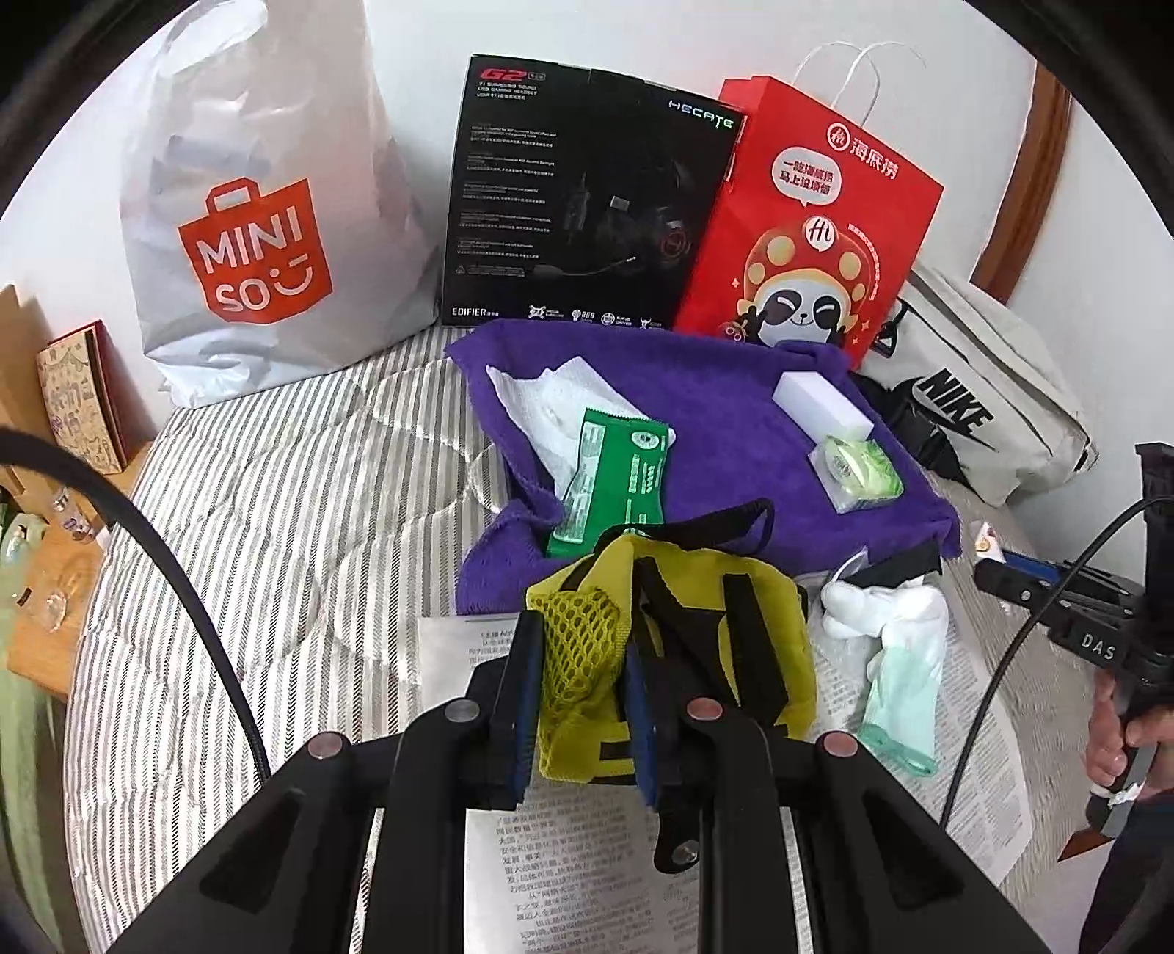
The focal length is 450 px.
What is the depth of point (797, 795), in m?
0.063
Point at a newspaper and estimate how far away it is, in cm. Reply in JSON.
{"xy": [560, 872], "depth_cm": 12.9}
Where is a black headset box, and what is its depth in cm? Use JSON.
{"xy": [588, 180], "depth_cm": 26.9}
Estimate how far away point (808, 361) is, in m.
0.369
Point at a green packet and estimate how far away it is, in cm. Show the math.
Pixel: (613, 488)
Edge pixels: (573, 480), (661, 505)
Size in pixels = √((661 - 573)² + (505 - 480)²) = 91 px
True size ≈ 4.9 cm
Depth = focal length · true size / size in pixels = 450 · 4.9 / 91 = 24.2 cm
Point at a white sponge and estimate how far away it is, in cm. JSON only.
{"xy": [808, 398], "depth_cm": 32.9}
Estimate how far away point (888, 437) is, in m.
0.322
